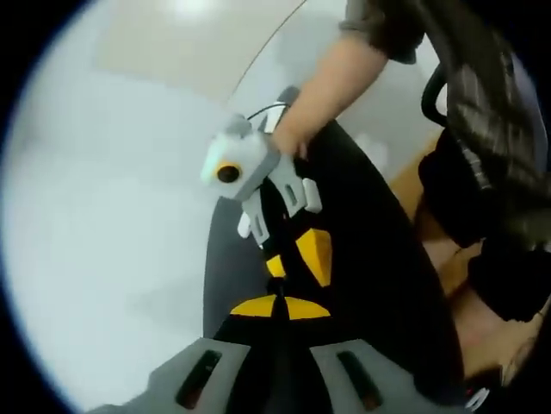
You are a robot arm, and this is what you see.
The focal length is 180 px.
What is the depth value of the point at <150, 156>?
614 mm
From where the camera sits, does the point at <281, 276> lie nearer than the point at <401, 144>?
yes
Depth comparison between the point at <260, 126> and the point at <221, 178>: which is farther?
the point at <260, 126>
